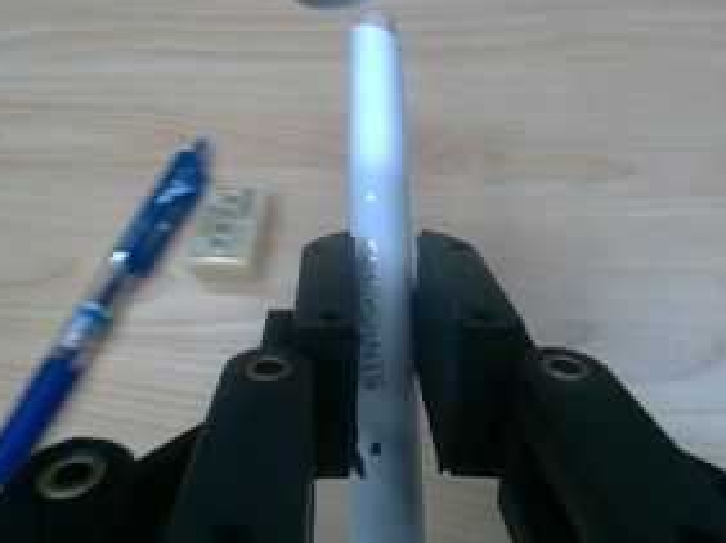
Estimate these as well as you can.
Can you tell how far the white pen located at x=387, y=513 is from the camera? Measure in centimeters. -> 8.5 cm
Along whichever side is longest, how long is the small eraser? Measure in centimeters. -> 3.3 cm
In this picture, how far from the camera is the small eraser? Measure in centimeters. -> 18.1 cm
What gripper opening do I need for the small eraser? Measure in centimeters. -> 2.2 cm
